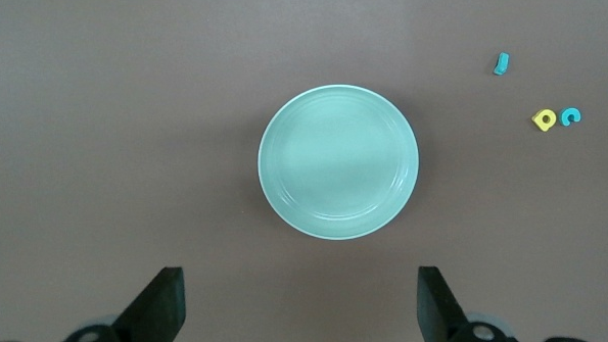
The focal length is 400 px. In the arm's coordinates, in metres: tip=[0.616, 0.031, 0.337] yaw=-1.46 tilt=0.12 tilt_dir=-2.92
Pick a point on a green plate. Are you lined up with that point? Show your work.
Green plate: pixel (338, 157)
Where the gripper would land: (314, 120)
Error right in the image ≈ 0.029 m
Error up in the image ≈ -0.048 m
Image right, in the arm's axes = (cos(yaw), sin(yaw)) = (cos(-1.46), sin(-1.46)) = (0.111, -0.994)
Image up, in the arm's axes = (-sin(yaw), cos(yaw)) = (0.994, 0.111)
Move = error right · image right + error up · image up = 0.029 · (0.111, -0.994) + (-0.048) · (0.994, 0.111) = (-0.044, -0.034) m
Goal = tip + move = (0.616, 0.031) + (-0.044, -0.034) = (0.572, -0.003) m
Distance to move = √((-0.044)² + (-0.034)²) = 0.056 m
Lined up (within 0.02 m)? 0.056 ≥ 0.02, so no
